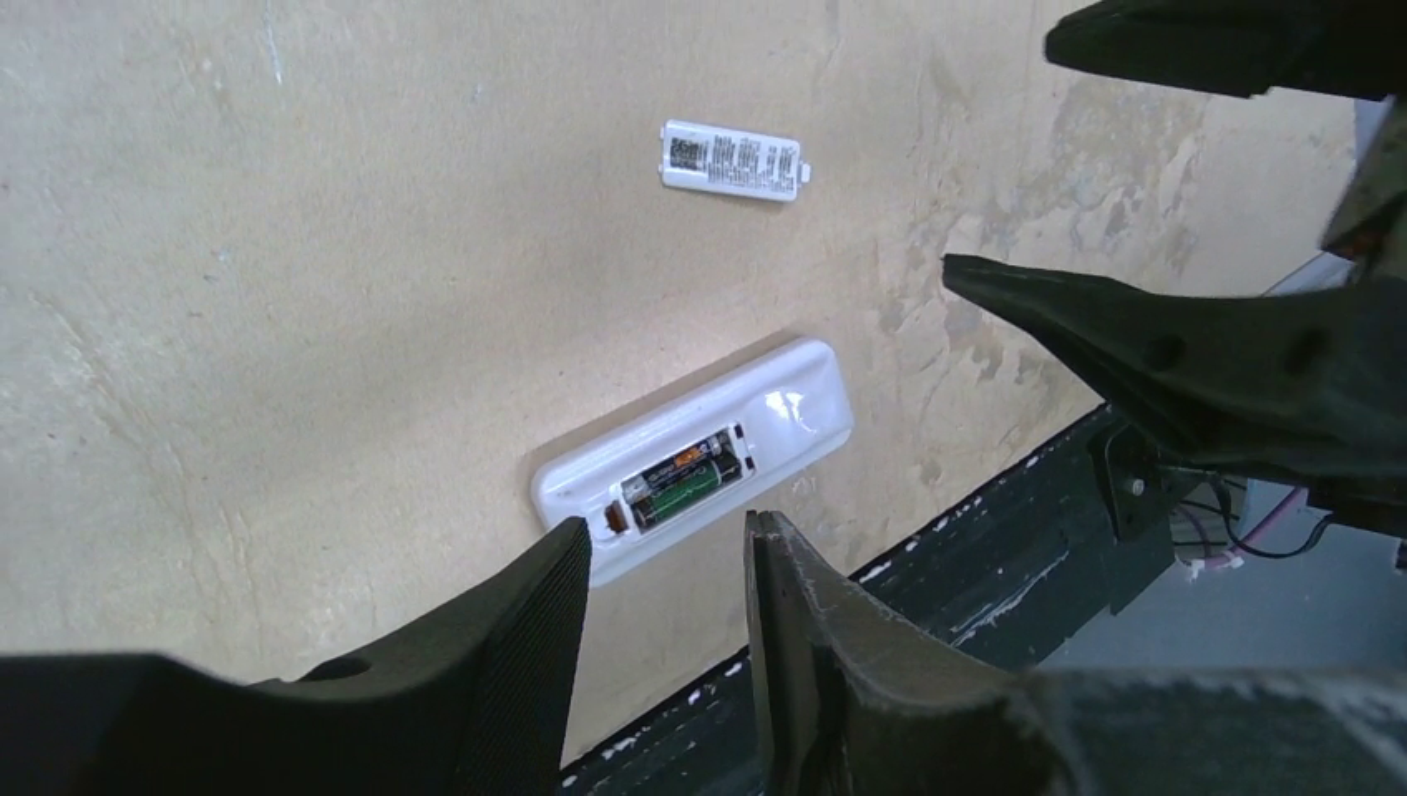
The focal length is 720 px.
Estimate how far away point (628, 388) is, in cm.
26.8
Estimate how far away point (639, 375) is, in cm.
27.0
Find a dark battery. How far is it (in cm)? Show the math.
Pixel: (710, 473)
Opposite edges: (636, 519), (736, 459)
Size in pixels = sqrt((736 - 636)^2 + (519 - 459)^2) = 117 px
True size ≈ 4.4 cm
Depth = focal length * true size / size in pixels = 720 * 4.4 / 117 = 27.1 cm
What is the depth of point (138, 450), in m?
0.200
